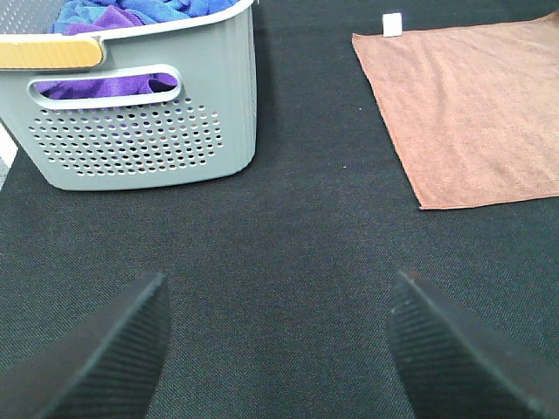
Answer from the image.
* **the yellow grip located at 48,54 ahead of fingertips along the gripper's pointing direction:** 24 centimetres
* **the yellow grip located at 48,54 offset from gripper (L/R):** left 17 centimetres
